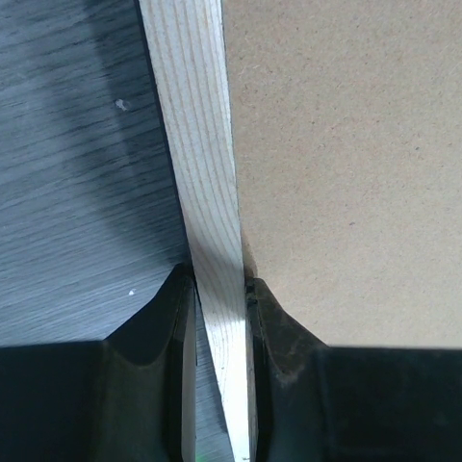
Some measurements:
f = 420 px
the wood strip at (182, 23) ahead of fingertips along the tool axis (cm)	1.5
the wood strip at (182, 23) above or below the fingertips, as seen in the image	above
